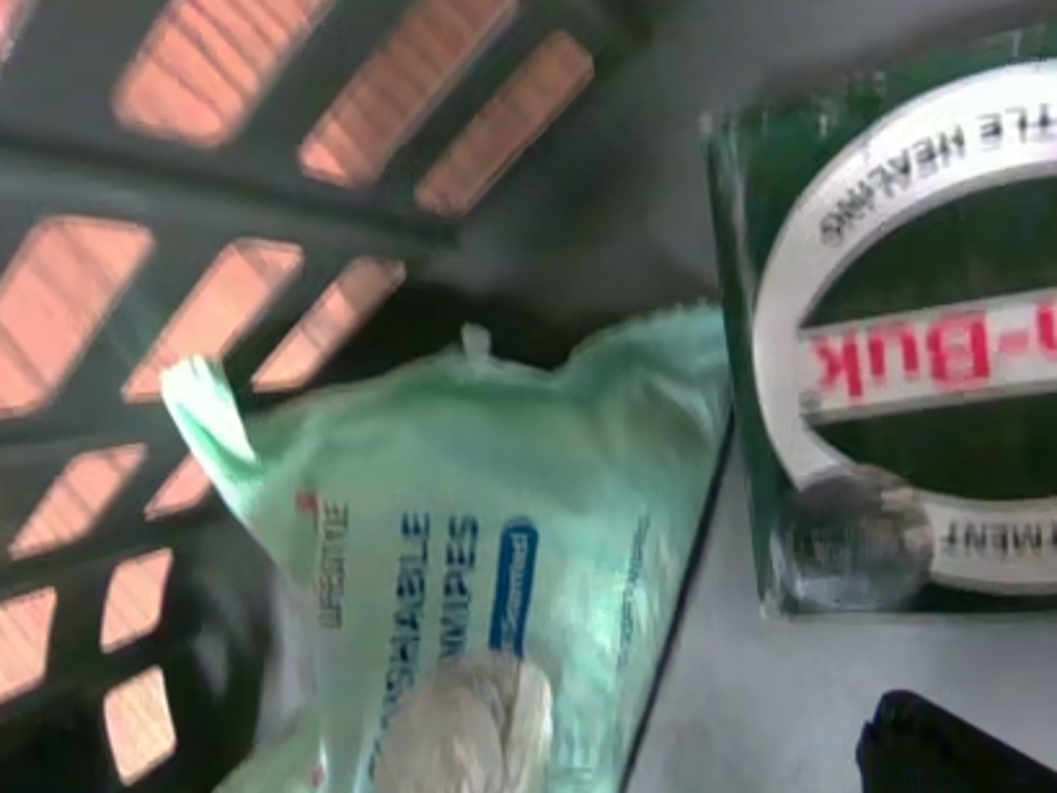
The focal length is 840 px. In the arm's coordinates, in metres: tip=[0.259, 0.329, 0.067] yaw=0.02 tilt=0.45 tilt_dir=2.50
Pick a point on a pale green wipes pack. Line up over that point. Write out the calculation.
Pale green wipes pack: at (463, 494)
Going straight down, the gripper lands at: (500, 699)
Gap right in the image ≈ -0.004 m
Gap up in the image ≈ 0.027 m
Image right, in the arm's axes = (cos(yaw), sin(yaw)) = (cos(0.02), sin(0.02)) = (1.000, 0.020)
Image up, in the arm's axes = (-sin(yaw), cos(yaw)) = (-0.020, 1.000)
Move = gap right · image right + gap up · image up = -0.004 · (1.000, 0.020) + 0.027 · (-0.020, 1.000) = (-0.005, 0.027) m
New position = tip + move = (0.259, 0.329) + (-0.005, 0.027) = (0.254, 0.356) m
Length of the move = √((-0.005)² + 0.027²) = 0.027 m
Lined up to begin with (within 0.02 m)? 0.027 ≥ 0.02, so no
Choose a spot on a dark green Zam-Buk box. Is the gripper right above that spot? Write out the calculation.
Dark green Zam-Buk box: at (1004, 213)
Going straight down, the gripper lands at: (500, 699)
Gap right in the image ≈ 0.050 m
Gap up in the image ≈ 0.059 m
Image right, in the arm's axes = (cos(yaw), sin(yaw)) = (cos(0.02), sin(0.02)) = (1.000, 0.020)
Image up, in the arm's axes = (-sin(yaw), cos(yaw)) = (-0.020, 1.000)
Move = gap right · image right + gap up · image up = 0.050 · (1.000, 0.020) + 0.059 · (-0.020, 1.000) = (0.049, 0.060) m
New position = tip + move = (0.259, 0.329) + (0.049, 0.060) = (0.308, 0.389) m
Length of the move = √(0.049² + 0.060²) = 0.077 m
Lined up (within 0.02 m)? 0.077 ≥ 0.02, so no
